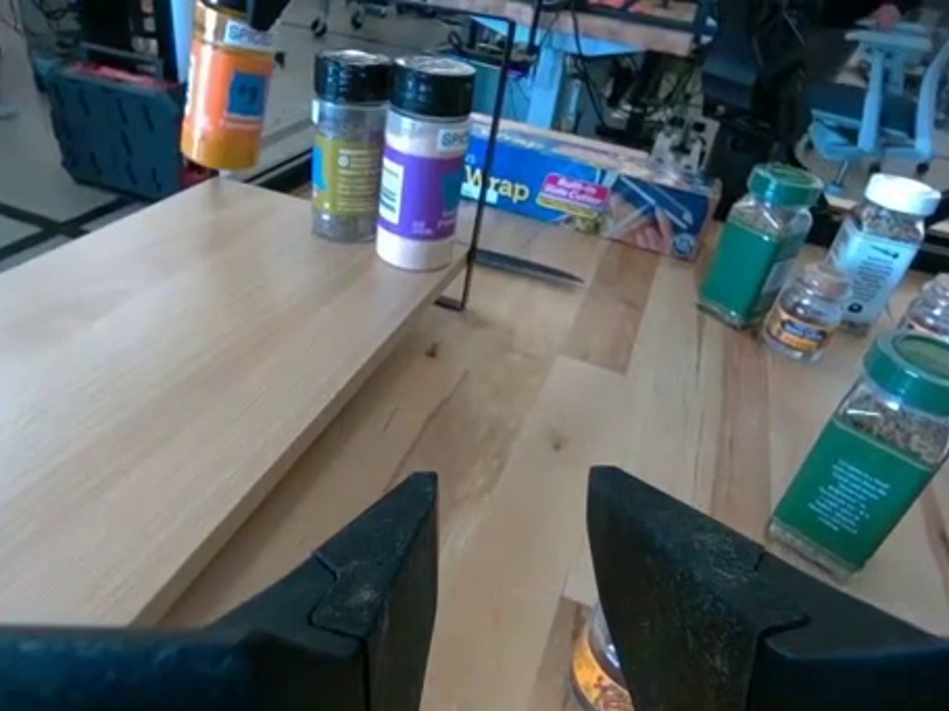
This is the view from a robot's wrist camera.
If this photo were rotated 180 degrees, would the dark-lidded jar near [925, 386] end up left of centre? Yes.
A tight bounding box around the dark-lidded jar near [925, 386] must grow to also include the orange jar near [228, 48]. Which side edge has to be pushed outward, the right or left one? Left.
If the two objects were actually the same size, which would look bigger in the image, the dark-lidded jar near [925, 386] or the orange jar near [228, 48]? The dark-lidded jar.
Switching sharp focus from the dark-lidded jar near [925, 386] to the orange jar near [228, 48], should the focus distance move farther or nearer? Farther.
If the orange jar near [228, 48] were knocked straight sideways toward the closer of the photo's left and right edges, which edge would it head for, left or right? Left.
